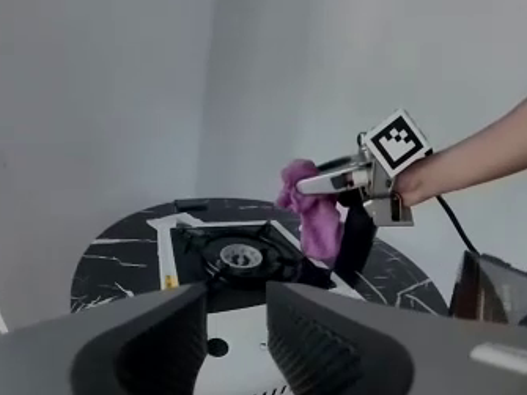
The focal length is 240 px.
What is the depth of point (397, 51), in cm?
83.3
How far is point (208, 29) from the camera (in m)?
1.119
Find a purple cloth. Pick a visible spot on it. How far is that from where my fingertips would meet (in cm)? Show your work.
Where the fingertips would meet: pixel (257, 278), depth ≈ 11.0 cm
Purple cloth: pixel (320, 214), depth ≈ 35.9 cm
Forward = object depth - fingertip depth = 35.9 - 11.0 = 24.9 cm
Right of the fingertips ≈ 11.5 cm
Down from the fingertips ≈ 1.8 cm
Distance = √(forward² + right² + down²) = √(24.9² + 11.5² + 1.8²) = 27.5 cm
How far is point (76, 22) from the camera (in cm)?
53.1
